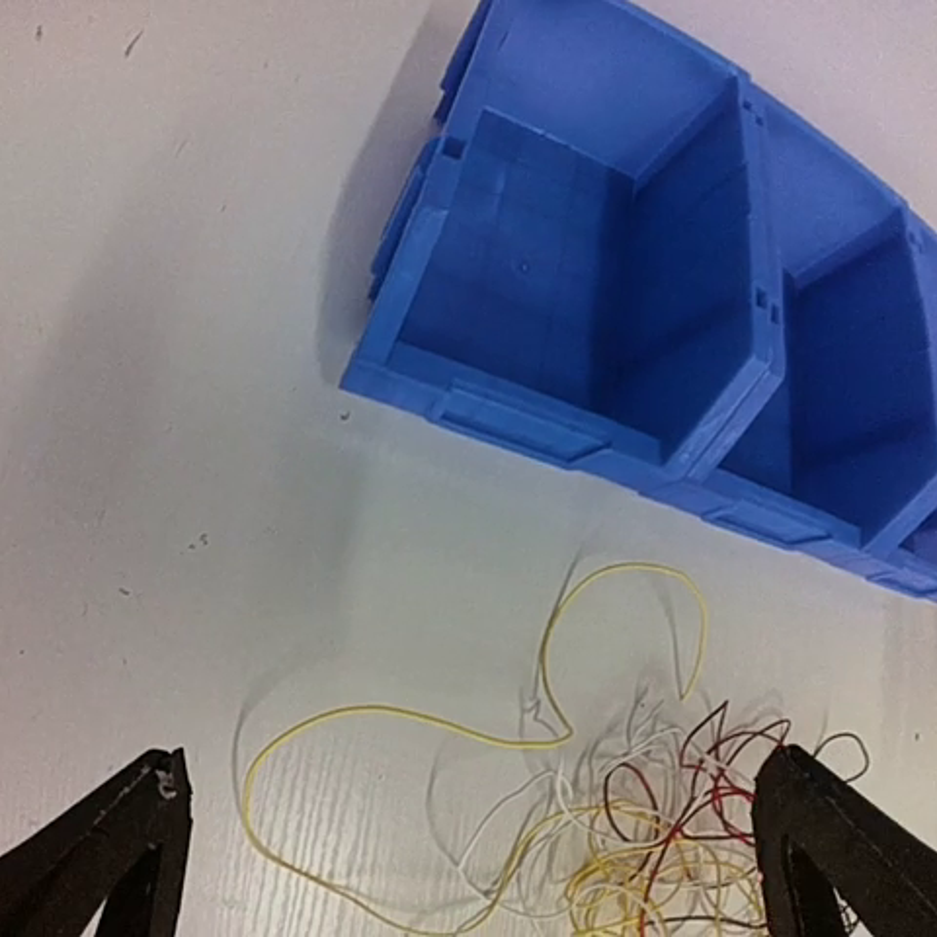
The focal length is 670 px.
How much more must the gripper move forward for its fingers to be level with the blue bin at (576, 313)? 29.6 cm forward.
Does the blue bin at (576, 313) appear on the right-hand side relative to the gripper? yes
